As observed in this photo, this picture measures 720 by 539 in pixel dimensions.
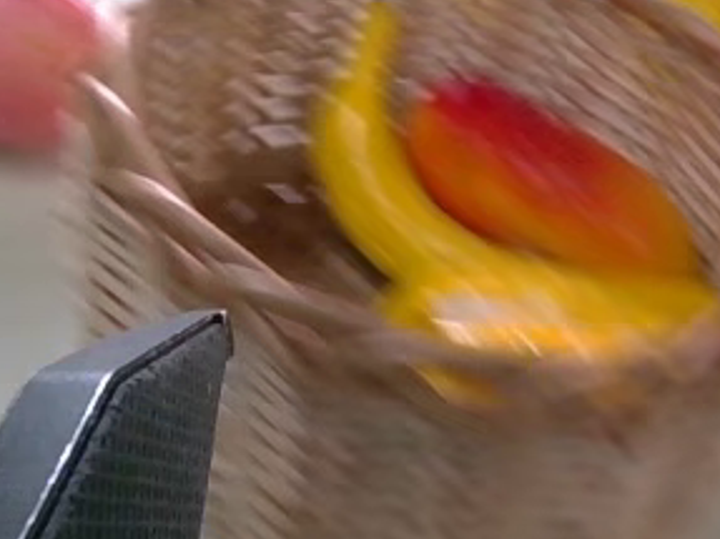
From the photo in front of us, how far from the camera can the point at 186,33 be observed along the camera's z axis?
279mm

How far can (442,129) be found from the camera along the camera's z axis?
0.318 m

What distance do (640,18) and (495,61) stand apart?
52 mm

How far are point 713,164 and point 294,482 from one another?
0.194 meters

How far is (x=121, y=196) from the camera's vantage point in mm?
195

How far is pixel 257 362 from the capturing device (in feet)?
0.588

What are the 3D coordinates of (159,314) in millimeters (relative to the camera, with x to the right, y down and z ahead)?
(-38, 9, 197)

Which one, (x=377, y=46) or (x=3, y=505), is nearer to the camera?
(x=3, y=505)

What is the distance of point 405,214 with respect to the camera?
0.961ft

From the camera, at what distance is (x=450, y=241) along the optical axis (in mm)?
289

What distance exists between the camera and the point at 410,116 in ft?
1.075

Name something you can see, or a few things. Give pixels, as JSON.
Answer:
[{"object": "basket", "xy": [440, 512]}]

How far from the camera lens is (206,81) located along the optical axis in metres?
0.292

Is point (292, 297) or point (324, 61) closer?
point (292, 297)

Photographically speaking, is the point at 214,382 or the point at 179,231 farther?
the point at 179,231

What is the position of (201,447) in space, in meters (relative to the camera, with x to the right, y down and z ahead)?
(-0.015, 0.017, 0.097)

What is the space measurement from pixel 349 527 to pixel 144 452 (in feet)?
0.429

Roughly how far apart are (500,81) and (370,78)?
53 millimetres
